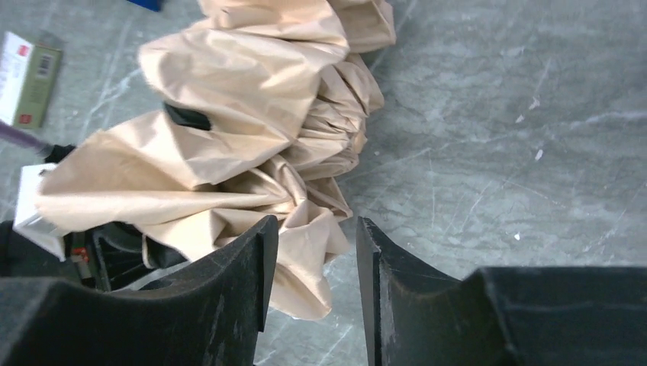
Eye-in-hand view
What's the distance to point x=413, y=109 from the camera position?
about 289 millimetres

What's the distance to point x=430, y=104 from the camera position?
about 284 millimetres

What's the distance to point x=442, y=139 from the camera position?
about 282 millimetres

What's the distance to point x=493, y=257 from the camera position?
about 273 millimetres

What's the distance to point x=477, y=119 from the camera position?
about 272 millimetres

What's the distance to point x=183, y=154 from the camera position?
about 197 millimetres

